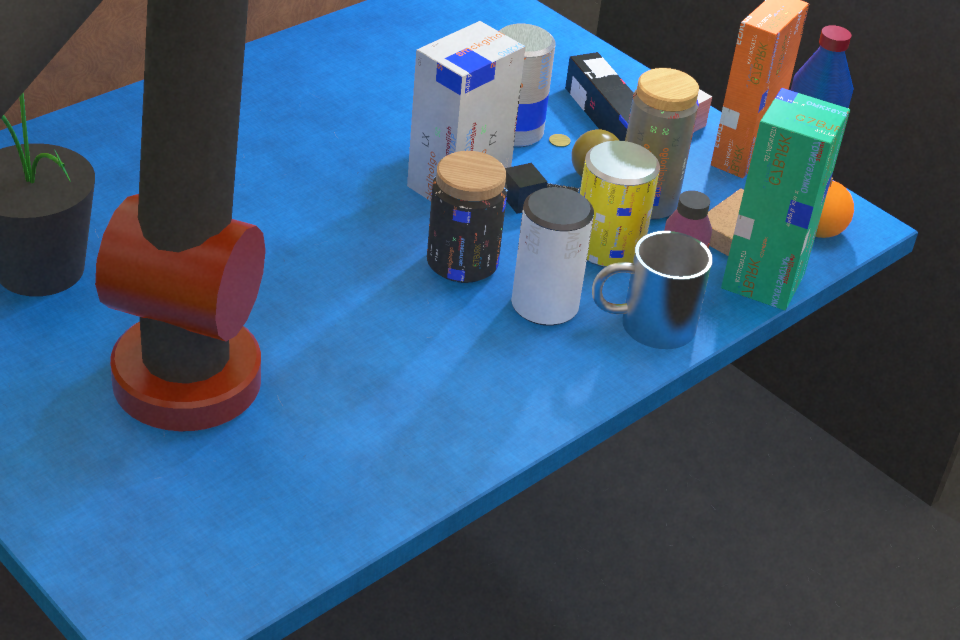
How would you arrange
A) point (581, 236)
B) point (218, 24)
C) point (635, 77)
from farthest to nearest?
point (635, 77) > point (581, 236) > point (218, 24)

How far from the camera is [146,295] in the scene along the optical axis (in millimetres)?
1315

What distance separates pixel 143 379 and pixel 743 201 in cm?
58.8

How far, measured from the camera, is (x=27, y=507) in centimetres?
131.1

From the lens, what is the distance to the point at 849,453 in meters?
2.33

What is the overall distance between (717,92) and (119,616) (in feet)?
4.30

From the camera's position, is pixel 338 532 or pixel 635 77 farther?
pixel 635 77

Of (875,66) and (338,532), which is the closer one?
(338,532)

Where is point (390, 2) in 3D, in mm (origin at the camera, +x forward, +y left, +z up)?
(1991, 111, 394)

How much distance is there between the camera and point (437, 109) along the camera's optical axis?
5.269 feet

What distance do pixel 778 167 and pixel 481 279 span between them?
1.005 feet

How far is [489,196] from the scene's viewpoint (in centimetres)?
151.6

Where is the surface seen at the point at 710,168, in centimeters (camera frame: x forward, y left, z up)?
(177.1, -25.5, 16.7)

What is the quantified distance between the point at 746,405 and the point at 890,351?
264 mm

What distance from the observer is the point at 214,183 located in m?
1.28

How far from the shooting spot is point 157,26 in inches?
48.07

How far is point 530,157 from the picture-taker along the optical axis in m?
1.76
